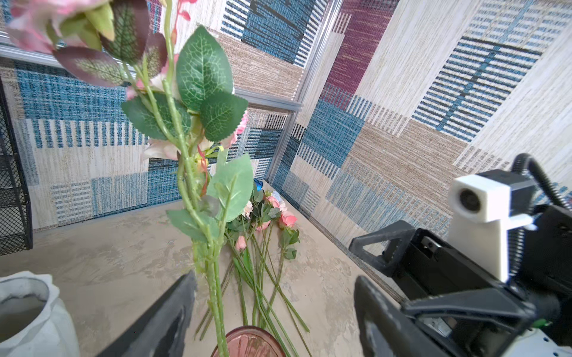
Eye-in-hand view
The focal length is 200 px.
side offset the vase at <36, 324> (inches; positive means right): -8
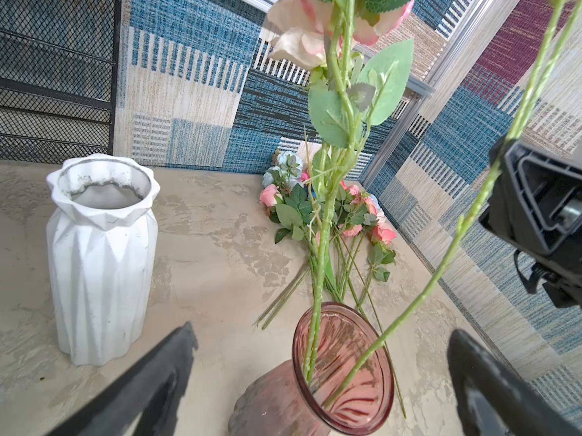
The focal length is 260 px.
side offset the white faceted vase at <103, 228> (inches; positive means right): -7
